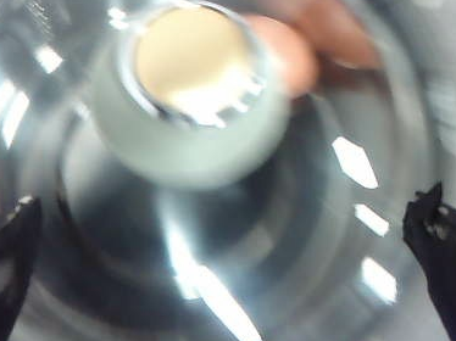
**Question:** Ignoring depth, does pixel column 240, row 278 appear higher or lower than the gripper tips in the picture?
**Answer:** lower

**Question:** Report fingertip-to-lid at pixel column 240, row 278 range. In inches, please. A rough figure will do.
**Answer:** 8

